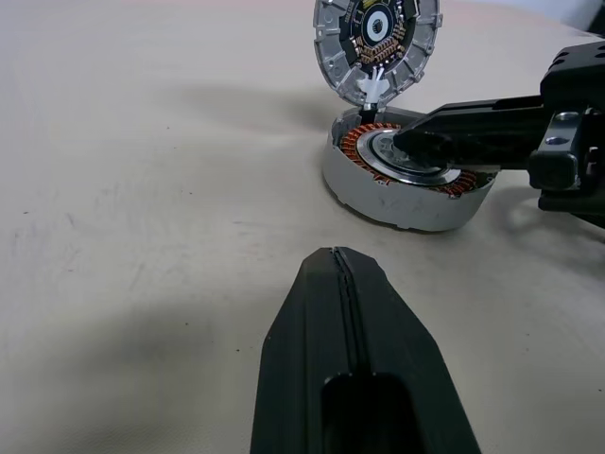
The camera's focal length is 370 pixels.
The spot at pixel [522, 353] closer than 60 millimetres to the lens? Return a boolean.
false
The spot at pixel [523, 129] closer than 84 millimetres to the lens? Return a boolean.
false
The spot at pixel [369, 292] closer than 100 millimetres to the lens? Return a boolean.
true
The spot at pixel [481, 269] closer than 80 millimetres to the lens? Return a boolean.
false
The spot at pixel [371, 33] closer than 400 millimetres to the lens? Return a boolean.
true
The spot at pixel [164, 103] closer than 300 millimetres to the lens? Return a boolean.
true
